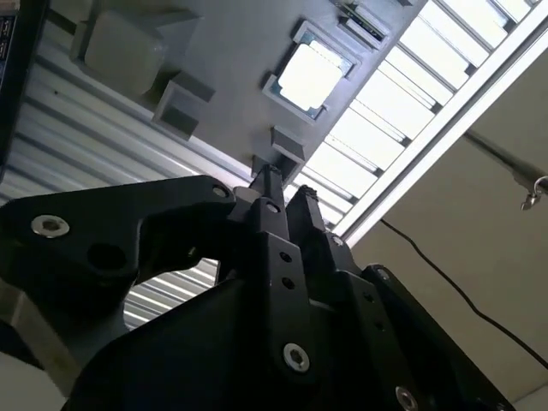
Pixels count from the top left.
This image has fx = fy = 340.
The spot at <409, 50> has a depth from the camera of 28.6 centimetres.
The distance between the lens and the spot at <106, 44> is 14.9 centimetres.
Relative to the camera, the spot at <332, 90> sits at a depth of 29.4 centimetres.
